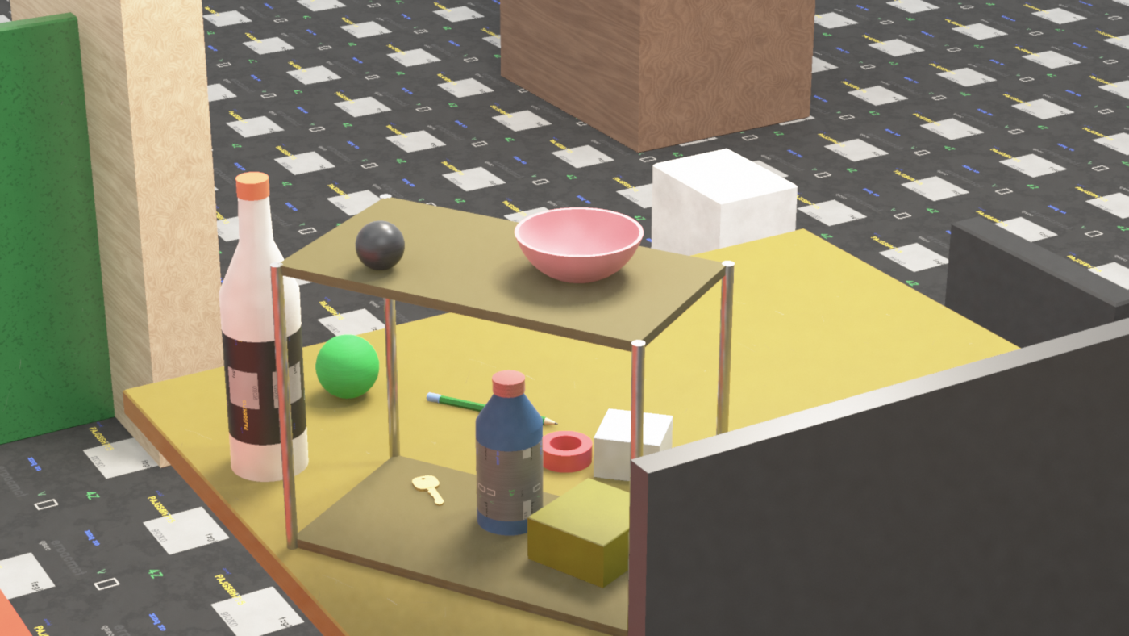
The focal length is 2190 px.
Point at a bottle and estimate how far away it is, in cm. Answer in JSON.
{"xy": [508, 458], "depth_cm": 198.6}
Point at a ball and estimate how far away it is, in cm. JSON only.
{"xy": [347, 366], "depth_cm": 225.5}
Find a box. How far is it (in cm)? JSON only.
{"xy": [618, 439], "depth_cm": 211.8}
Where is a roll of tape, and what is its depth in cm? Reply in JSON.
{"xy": [566, 451], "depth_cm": 214.8}
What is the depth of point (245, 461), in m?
2.127
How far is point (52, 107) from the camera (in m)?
3.669
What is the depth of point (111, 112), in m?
3.582
